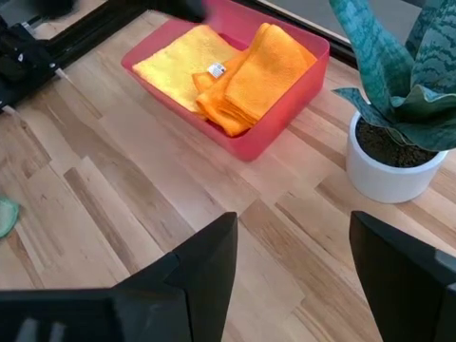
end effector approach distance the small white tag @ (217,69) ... 38.3cm
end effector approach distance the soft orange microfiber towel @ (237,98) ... 32.9cm
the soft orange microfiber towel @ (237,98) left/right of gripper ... left
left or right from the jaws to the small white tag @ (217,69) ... left
